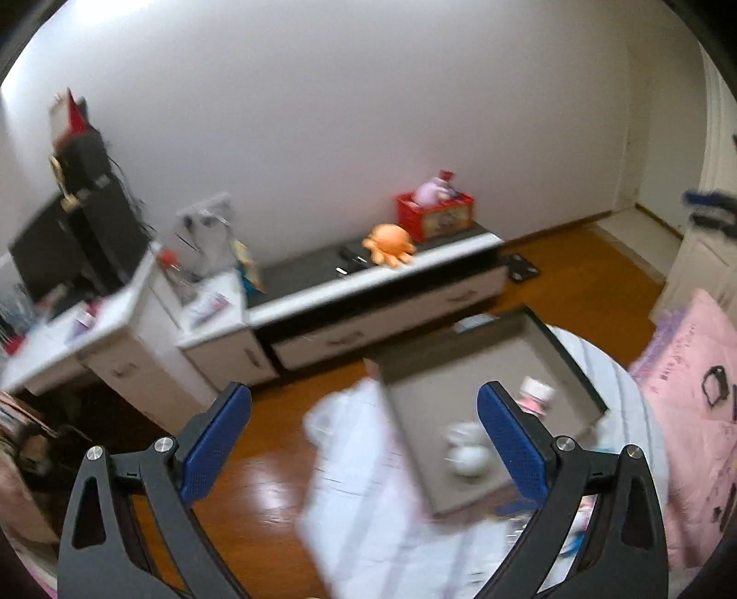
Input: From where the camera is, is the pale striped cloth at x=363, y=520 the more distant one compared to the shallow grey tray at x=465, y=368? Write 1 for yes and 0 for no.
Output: 0
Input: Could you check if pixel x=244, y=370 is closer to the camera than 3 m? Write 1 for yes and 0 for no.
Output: 1
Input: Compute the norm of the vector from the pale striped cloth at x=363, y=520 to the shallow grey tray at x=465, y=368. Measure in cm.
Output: Estimated: 27.0 cm.
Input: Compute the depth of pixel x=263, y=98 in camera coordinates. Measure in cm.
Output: 83.8 cm from the camera.
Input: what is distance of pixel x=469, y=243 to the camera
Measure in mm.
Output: It's about 1216 mm away.
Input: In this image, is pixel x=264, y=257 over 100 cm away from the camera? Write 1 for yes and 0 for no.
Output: 1
